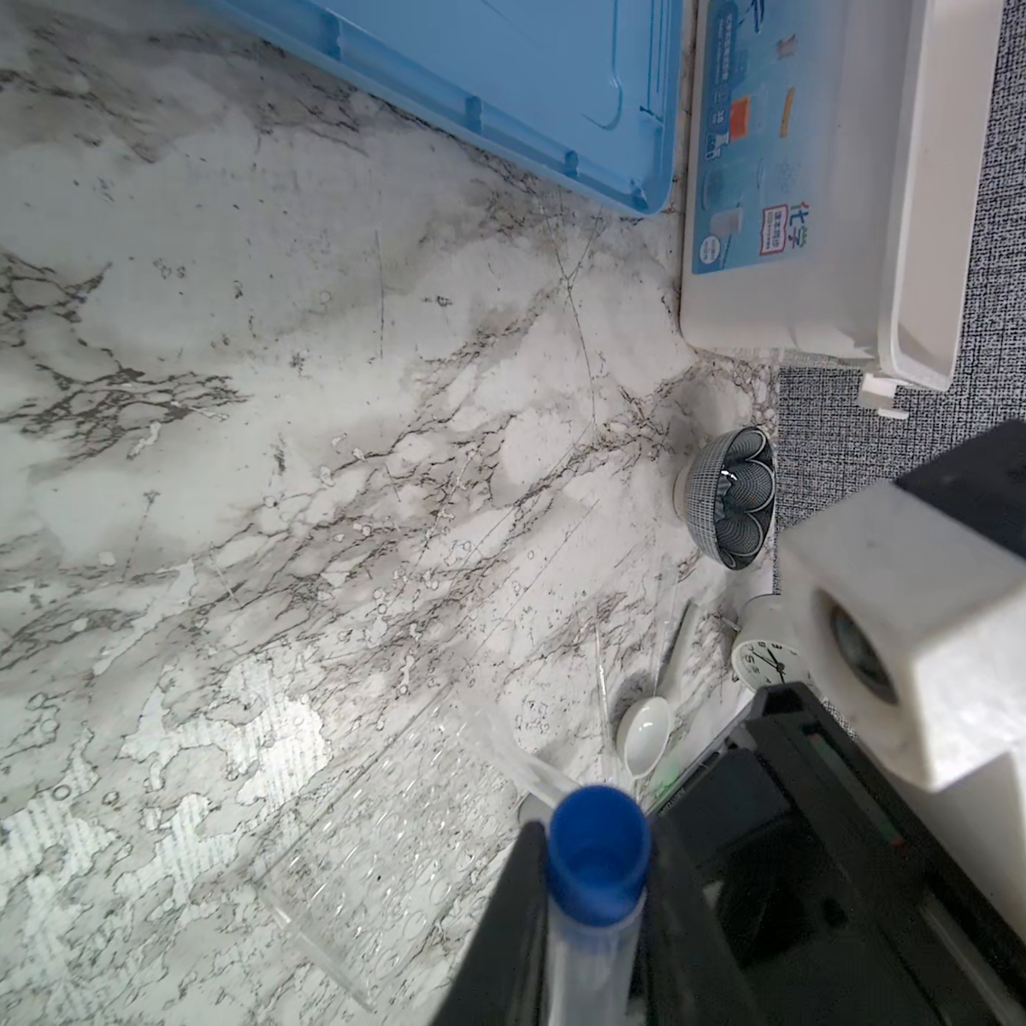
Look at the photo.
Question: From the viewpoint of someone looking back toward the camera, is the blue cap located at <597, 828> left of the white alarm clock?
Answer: no

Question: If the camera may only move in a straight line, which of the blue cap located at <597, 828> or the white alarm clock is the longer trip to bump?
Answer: the white alarm clock

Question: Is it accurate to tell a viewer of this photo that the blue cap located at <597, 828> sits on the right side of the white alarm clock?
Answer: no

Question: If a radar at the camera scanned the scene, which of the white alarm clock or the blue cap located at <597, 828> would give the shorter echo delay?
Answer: the blue cap

